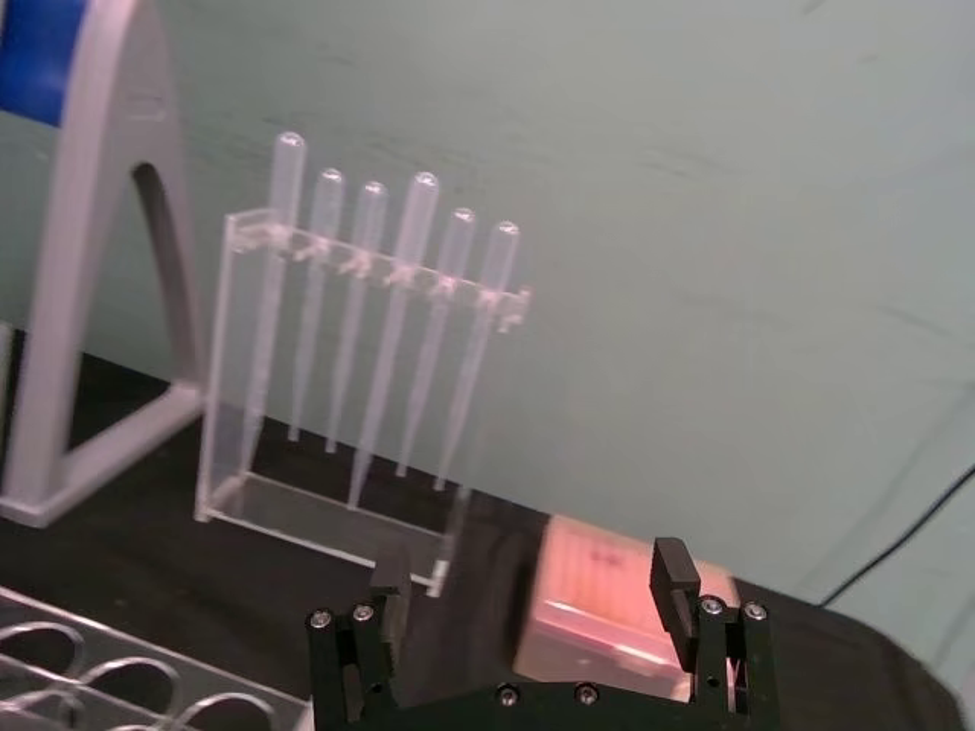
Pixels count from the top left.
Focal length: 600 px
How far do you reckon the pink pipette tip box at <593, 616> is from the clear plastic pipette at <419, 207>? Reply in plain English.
The real-world distance between the pink pipette tip box at <593, 616> and the clear plastic pipette at <419, 207> is approximately 8.9 in.
